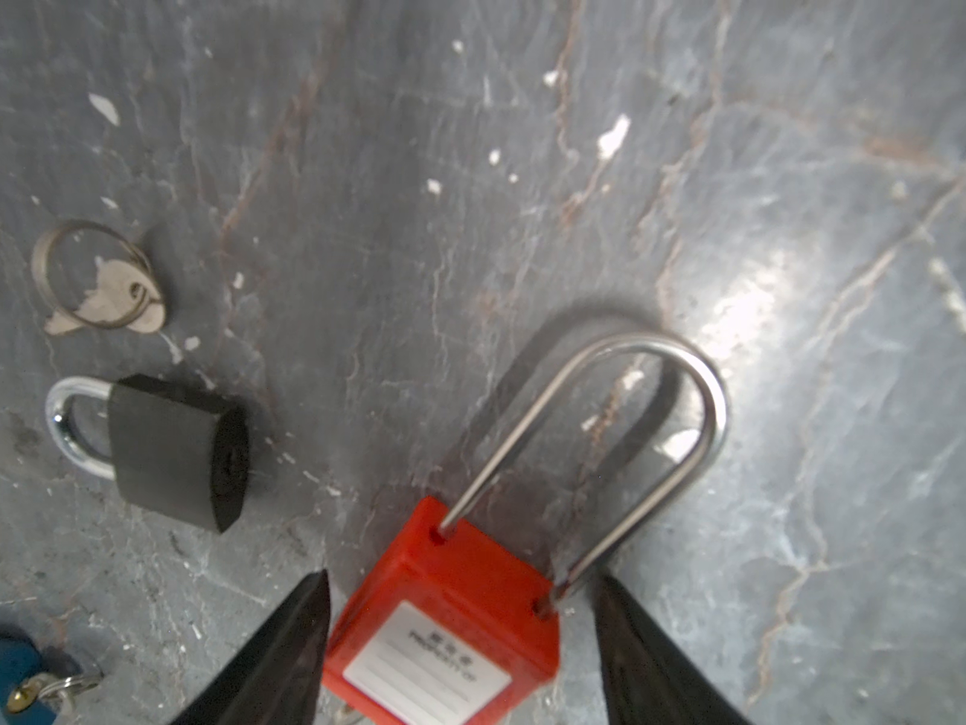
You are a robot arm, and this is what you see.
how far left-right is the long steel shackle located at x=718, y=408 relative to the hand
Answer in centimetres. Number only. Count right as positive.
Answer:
+4.9
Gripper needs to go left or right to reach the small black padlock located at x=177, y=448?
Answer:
left
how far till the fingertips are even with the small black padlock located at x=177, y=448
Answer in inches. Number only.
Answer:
0.5
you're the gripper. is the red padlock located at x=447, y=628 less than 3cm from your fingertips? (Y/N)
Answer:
Y
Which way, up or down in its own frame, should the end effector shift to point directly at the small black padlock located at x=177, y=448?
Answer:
up
